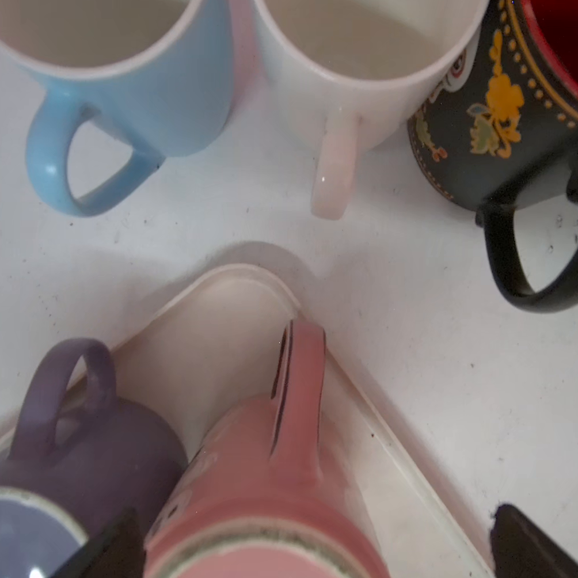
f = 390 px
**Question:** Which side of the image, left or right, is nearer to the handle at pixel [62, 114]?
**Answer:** Left.

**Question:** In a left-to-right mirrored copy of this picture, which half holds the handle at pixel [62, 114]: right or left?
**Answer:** Right.

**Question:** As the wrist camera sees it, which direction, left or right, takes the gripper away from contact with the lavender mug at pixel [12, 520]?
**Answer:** Right.

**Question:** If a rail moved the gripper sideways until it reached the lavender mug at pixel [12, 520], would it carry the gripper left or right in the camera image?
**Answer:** Left.

